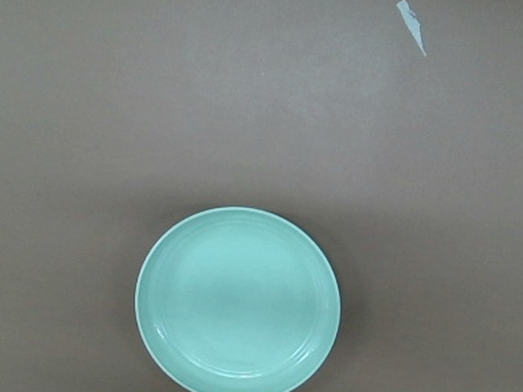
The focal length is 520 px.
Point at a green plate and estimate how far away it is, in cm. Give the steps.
Pixel: (238, 295)
Endpoints: (166, 233), (309, 377)
Span in the image = sqrt((309 - 166)**2 + (377 - 233)**2) = 203 px
Physical span ~ 19.7 cm
Distance from the camera = focal length * physical span / span in the image = 520 * 19.7 / 203 = 50.5 cm
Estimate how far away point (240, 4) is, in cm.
47.0
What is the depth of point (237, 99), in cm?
48.5
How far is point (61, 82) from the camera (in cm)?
49.3
